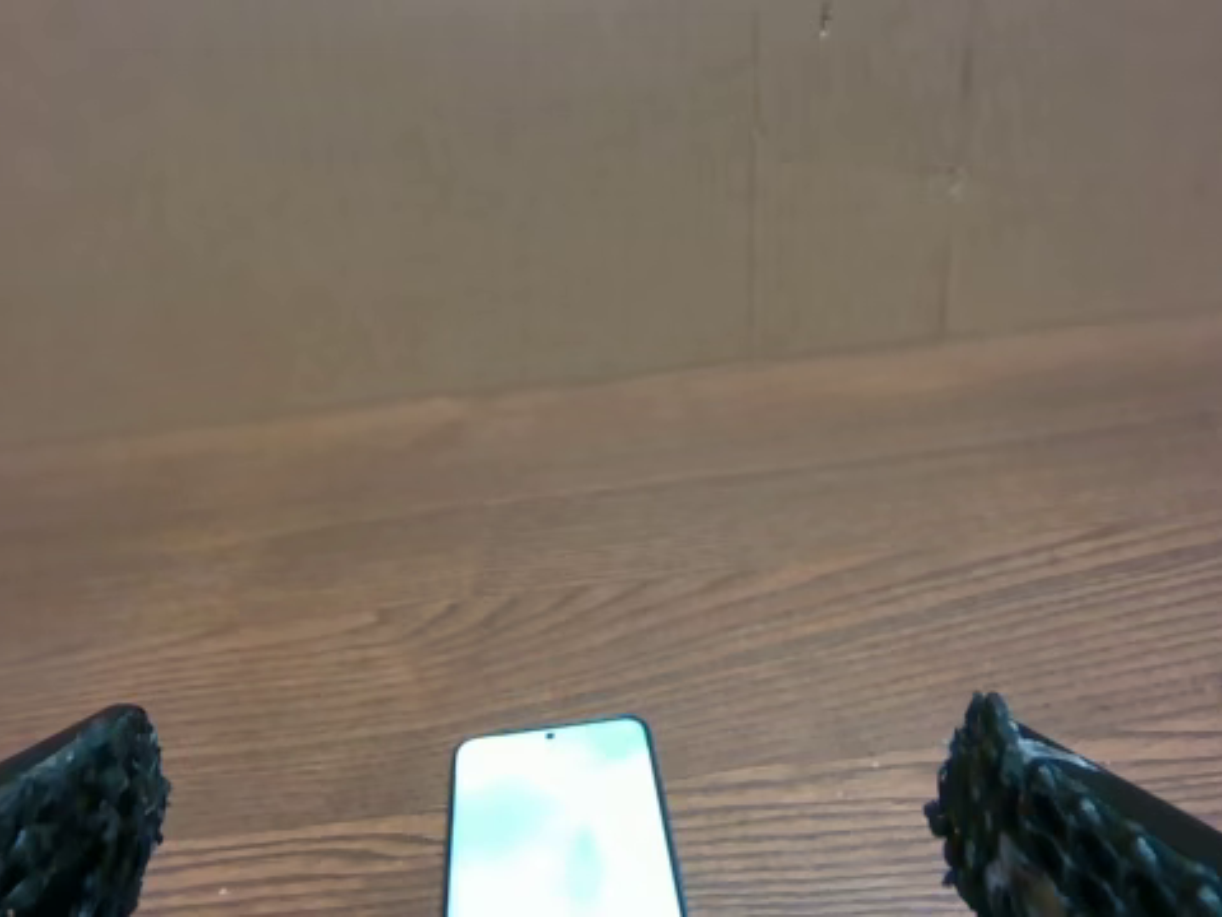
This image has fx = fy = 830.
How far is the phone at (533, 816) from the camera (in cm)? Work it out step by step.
True span ≈ 7.5 cm
Endpoints: (451, 816), (665, 816)
Span in pixels = 665 - 451 = 214 px
Depth = focal length * true span / span in pixels = 830 * 7.5 / 214 = 29.1 cm
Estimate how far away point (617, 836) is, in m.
0.276
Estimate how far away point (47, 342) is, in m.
0.597
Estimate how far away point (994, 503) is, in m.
0.434
